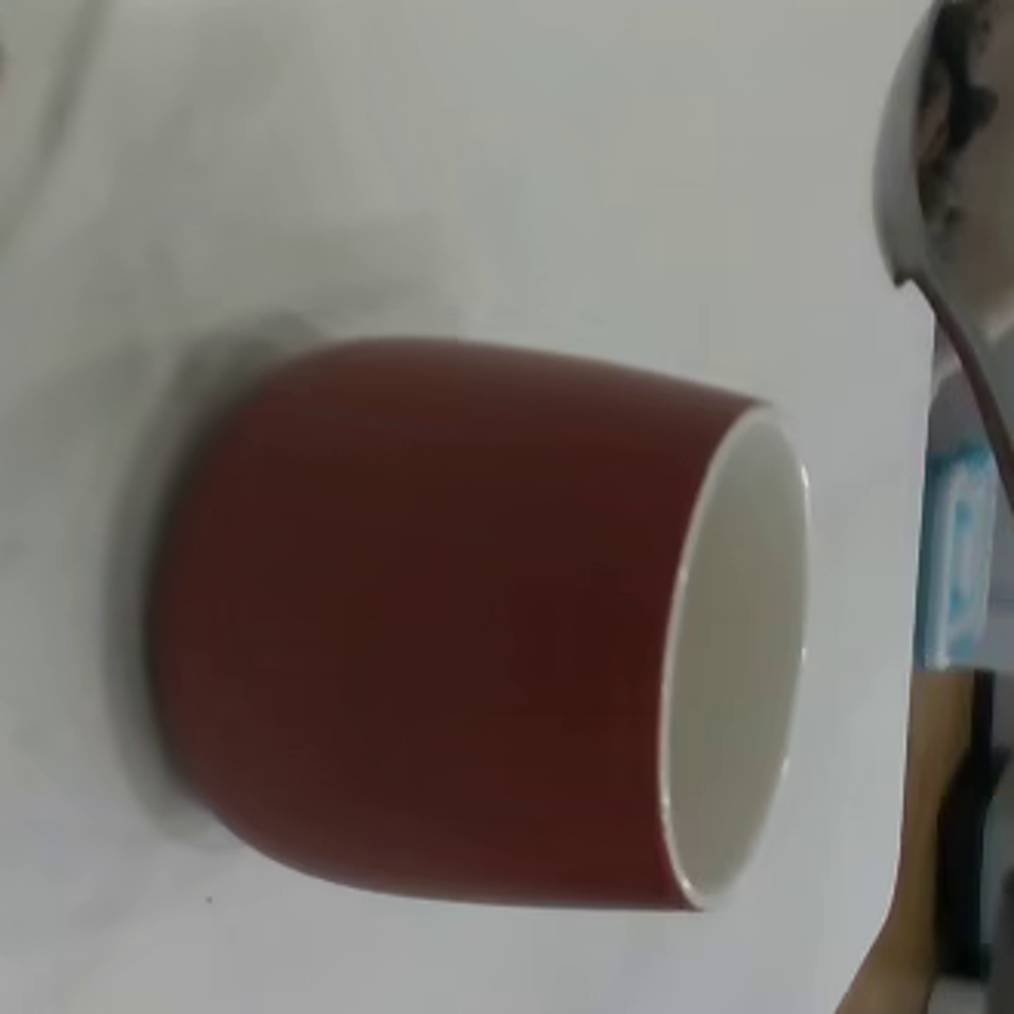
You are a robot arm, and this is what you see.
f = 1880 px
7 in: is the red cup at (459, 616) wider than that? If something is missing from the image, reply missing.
no
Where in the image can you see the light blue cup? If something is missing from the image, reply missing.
missing
